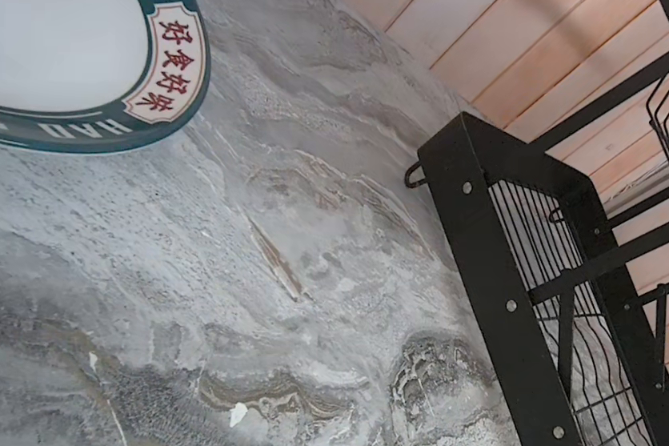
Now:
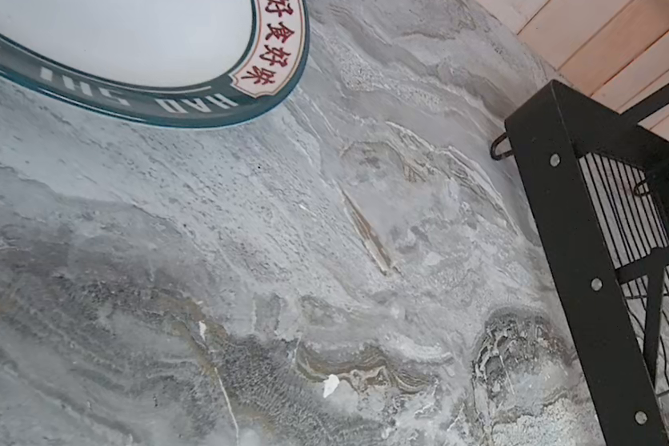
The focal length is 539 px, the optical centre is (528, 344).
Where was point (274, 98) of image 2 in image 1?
[172, 125]
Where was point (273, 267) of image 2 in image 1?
[172, 295]
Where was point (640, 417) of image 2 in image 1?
[557, 432]
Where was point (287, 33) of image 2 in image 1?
[186, 60]
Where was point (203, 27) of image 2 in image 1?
[91, 53]
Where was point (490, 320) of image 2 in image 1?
[408, 344]
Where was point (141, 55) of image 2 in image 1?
[21, 78]
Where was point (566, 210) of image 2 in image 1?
[479, 236]
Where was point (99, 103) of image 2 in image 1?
out of view
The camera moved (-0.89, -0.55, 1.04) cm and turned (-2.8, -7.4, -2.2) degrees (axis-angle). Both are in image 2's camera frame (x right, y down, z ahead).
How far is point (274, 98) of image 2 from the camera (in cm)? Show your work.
In image 1: (172, 125)
Lens distortion: small, but non-square pixels can throw off triangulation
Depth by eye ≈ 27.3 cm
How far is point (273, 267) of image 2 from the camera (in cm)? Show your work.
In image 1: (172, 295)
Lens distortion: small
Without the rotation = (172, 295) rotated by (2.8, 7.4, 2.2) degrees = (265, 261)
Parallax in x = 265 − 273 = -8 px, too small to triangulate
Depth by eye ≈ 26.9 cm
